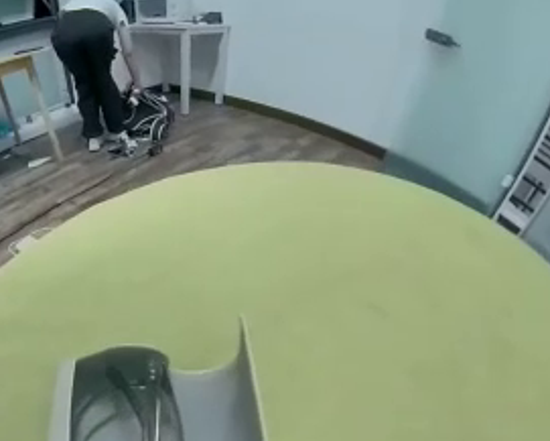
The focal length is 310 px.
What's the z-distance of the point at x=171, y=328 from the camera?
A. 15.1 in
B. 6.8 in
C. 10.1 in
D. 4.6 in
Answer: B.
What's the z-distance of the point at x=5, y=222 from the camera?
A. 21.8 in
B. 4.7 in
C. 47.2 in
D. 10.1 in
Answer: C.
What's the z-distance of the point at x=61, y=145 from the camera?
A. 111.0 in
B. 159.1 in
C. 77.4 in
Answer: C.
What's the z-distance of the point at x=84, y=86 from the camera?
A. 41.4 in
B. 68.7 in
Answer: B.
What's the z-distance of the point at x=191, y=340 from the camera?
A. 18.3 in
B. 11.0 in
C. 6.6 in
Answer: C.
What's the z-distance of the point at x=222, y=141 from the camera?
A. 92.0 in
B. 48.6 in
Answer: A.
